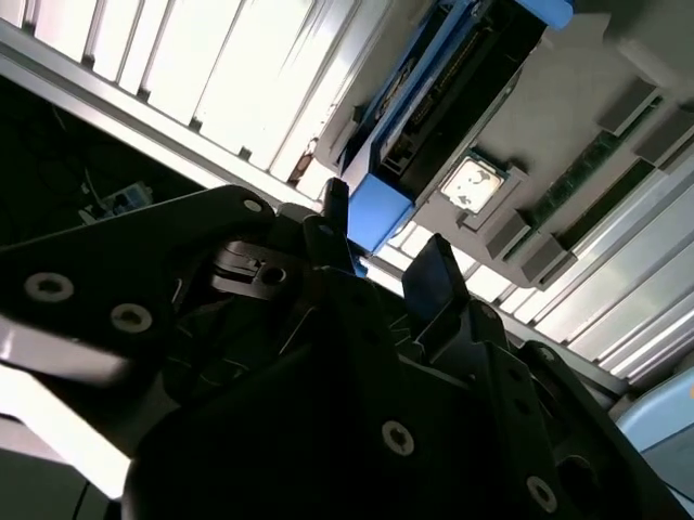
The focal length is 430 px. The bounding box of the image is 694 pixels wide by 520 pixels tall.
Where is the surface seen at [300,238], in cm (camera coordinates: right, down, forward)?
(-1.2, -0.5, 11.3)

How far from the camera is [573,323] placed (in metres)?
0.372

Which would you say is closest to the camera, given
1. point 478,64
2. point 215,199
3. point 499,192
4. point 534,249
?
point 215,199

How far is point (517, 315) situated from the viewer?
0.371m

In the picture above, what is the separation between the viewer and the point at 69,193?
125.5cm

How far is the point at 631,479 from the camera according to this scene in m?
0.086

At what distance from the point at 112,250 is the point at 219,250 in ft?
0.087

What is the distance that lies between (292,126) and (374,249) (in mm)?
170

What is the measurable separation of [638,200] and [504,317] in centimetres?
13.6

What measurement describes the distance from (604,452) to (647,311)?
13.22 inches

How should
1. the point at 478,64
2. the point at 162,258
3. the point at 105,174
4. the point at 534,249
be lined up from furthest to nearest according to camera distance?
the point at 105,174 > the point at 534,249 > the point at 478,64 > the point at 162,258

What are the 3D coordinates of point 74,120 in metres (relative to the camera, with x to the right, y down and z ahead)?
(-0.738, -0.374, 1.155)

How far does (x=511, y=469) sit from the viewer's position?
0.226 feet

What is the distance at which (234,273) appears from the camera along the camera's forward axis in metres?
0.103

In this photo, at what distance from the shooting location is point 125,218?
8.4 centimetres

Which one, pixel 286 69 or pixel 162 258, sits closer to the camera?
pixel 162 258

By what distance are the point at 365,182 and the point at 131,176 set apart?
4.114 feet

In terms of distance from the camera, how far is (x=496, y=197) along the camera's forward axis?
0.983 feet

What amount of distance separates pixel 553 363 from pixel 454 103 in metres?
0.086

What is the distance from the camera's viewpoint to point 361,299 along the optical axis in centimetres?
9.1

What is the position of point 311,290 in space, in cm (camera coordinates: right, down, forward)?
(-0.8, 0.7, 9.6)

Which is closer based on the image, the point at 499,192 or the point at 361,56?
the point at 361,56

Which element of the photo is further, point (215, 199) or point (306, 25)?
point (306, 25)
